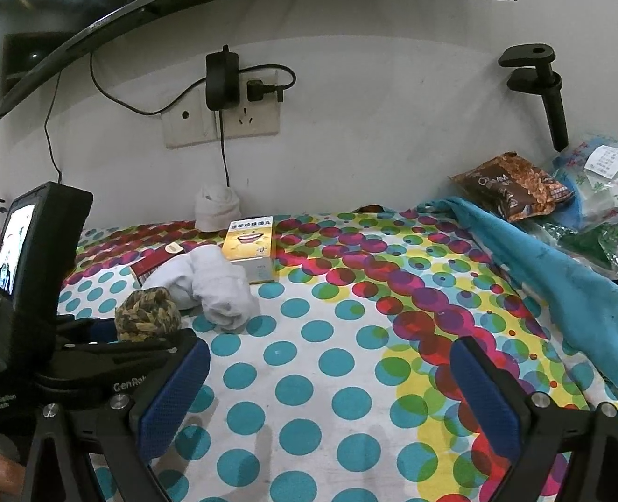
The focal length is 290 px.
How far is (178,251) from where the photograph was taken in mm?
283

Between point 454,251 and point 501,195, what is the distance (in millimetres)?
89

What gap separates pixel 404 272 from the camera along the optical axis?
27.1 cm

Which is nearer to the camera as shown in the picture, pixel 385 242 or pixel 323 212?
pixel 385 242

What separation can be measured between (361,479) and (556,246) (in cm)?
27.3

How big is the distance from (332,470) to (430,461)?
0.06 meters

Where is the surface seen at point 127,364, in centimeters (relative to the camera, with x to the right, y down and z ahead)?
(-8.7, 5.3, 10.9)

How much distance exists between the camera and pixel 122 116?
1.110 feet

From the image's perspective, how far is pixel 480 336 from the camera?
0.19 m

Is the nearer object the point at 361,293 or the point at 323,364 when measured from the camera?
the point at 323,364

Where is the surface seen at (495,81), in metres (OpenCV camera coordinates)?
(0.253, -0.240, 0.284)

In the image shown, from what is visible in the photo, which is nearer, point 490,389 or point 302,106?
point 490,389

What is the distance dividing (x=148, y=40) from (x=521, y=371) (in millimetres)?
563

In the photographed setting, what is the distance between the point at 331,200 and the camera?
0.40 meters

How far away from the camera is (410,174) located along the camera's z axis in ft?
1.22

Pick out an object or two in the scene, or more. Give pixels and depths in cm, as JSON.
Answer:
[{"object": "brown snack bag", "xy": [513, 187], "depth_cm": 27.9}, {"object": "blue towel", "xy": [565, 275], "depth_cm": 16.2}]

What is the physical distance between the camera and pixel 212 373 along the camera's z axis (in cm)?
18.5

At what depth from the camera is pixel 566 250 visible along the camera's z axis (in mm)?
196
